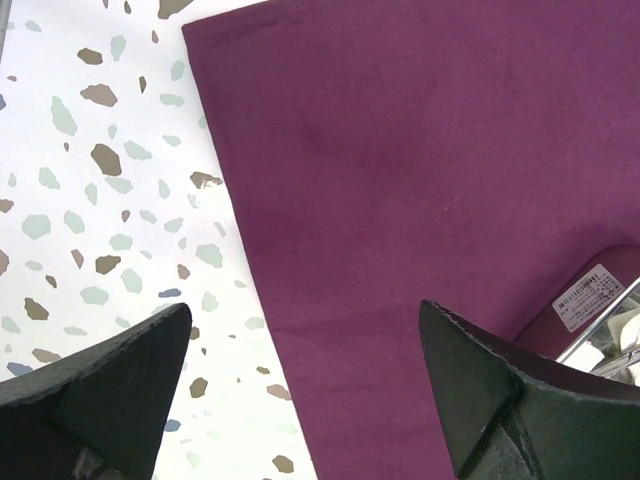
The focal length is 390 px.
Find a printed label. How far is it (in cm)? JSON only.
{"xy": [587, 297], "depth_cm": 23.8}
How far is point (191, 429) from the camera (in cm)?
30.7
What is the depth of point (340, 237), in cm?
24.9
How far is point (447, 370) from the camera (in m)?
0.12
